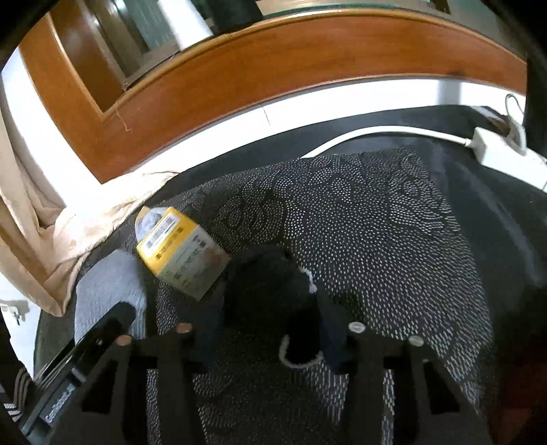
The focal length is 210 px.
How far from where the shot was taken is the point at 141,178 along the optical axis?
0.301 meters

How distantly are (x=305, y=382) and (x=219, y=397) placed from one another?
59 mm

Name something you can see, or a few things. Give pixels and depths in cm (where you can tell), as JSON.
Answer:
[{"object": "black sock", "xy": [269, 291], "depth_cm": 10.2}, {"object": "white power strip", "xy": [499, 144]}, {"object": "grey sock", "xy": [105, 291]}, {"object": "box", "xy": [179, 251], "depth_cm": 12.8}]

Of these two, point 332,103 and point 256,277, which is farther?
point 332,103

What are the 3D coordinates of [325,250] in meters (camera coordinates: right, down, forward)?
(0.040, 0.012, 0.147)

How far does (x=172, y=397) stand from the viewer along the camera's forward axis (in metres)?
0.042

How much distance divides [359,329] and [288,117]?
27.9 centimetres

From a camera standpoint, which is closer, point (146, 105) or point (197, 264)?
point (197, 264)

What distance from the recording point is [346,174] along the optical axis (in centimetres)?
18.4

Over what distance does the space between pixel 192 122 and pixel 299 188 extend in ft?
0.624

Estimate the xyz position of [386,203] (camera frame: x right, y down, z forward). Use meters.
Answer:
(0.096, -0.024, 0.150)

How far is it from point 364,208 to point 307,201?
0.165 feet

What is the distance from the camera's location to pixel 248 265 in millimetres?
109

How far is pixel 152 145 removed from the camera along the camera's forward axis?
0.892ft

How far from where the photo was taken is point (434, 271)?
0.107m

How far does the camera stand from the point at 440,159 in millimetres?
155

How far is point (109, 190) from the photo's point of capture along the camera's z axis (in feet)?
0.920

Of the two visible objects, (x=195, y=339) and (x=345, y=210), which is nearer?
(x=195, y=339)
